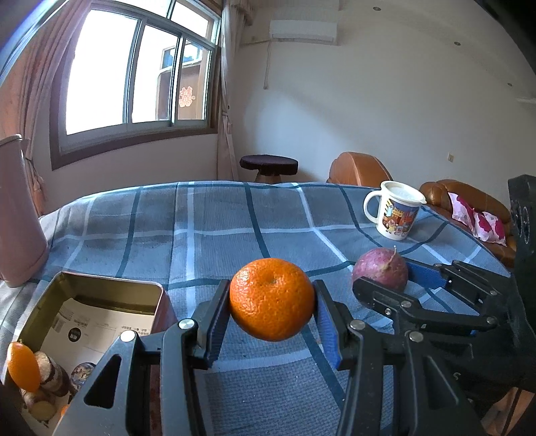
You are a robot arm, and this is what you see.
Hey, which is nearer the camera, the small orange fruit near (270,294) or the dark stool?
The small orange fruit

the small orange fruit near (270,294), width
A rough figure will do. Write numbers in words.
Four centimetres

